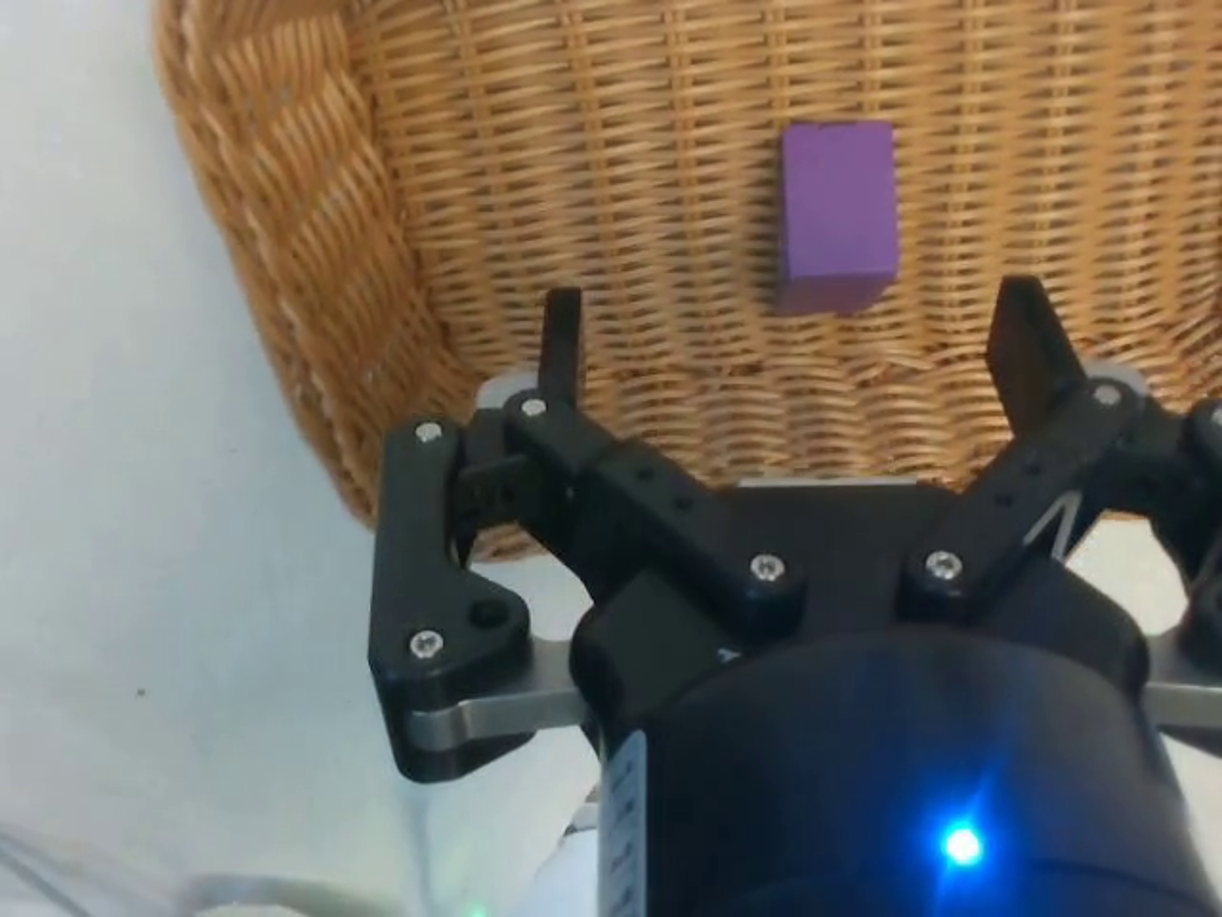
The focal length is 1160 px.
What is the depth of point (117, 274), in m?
0.38
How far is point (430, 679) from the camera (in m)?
0.14
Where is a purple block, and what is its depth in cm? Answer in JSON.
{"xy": [837, 167], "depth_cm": 32.1}
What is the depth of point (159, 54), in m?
0.27
